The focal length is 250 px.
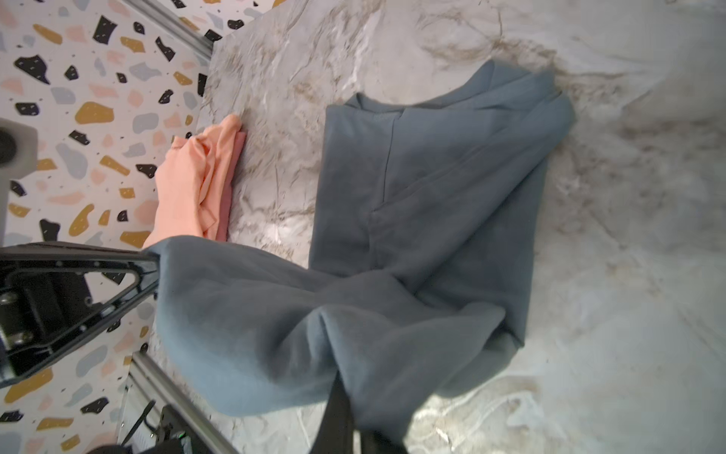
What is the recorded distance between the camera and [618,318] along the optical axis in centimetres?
17.4

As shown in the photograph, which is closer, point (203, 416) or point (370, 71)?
point (370, 71)

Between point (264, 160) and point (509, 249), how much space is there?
379 millimetres

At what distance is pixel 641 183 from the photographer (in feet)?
0.587

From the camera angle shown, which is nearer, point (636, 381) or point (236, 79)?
point (636, 381)

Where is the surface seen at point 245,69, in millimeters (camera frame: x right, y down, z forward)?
(-227, -295, 518)

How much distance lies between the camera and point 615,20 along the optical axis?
0.202m

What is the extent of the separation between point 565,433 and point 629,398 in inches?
1.81

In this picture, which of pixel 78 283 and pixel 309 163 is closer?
pixel 78 283

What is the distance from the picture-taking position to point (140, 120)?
57.8cm

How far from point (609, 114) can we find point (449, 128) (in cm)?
11.7

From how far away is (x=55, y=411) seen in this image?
507 mm

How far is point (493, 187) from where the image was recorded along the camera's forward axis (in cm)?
21.9

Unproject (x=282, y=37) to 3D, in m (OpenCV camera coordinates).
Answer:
(-0.137, -0.320, 0.464)

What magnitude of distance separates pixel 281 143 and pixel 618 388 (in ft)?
1.466

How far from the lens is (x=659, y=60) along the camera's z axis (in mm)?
184

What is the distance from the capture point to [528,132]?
0.699 ft

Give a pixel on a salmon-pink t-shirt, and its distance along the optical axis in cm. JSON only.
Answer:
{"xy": [196, 184], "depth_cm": 41.5}
